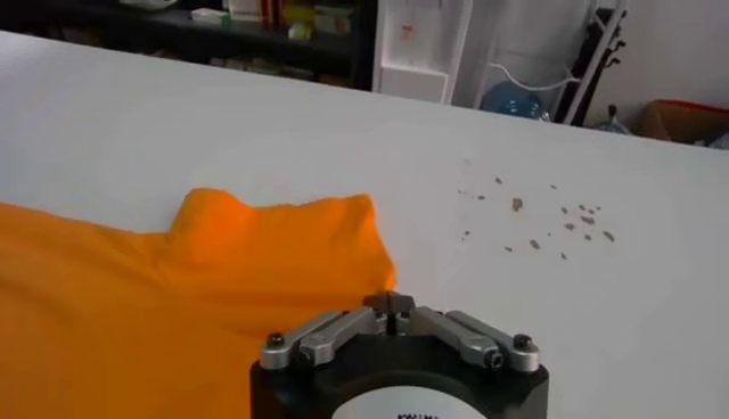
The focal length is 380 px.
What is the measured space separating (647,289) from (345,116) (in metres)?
0.297

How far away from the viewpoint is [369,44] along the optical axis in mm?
1460

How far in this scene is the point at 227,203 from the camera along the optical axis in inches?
10.90

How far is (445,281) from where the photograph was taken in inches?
9.86

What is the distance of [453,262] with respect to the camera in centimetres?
26.3

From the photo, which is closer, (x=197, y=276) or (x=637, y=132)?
(x=197, y=276)

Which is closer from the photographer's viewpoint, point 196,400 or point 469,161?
point 196,400

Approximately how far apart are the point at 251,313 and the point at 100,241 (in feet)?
0.399

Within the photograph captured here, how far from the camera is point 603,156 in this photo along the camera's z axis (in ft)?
1.219

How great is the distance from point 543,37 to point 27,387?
1720mm

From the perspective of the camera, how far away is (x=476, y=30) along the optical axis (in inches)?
58.29

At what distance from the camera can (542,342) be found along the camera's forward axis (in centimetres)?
22.3

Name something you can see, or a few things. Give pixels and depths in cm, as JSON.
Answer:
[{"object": "shirt", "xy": [171, 296], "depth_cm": 22.9}]

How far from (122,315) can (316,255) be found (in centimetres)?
11.9

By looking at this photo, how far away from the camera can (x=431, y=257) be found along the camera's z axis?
0.264 m

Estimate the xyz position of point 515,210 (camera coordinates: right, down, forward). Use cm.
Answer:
(11.9, -0.3, 30.6)

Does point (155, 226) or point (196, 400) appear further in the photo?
point (155, 226)

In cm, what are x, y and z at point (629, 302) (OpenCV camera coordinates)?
(17.3, 5.9, 24.8)
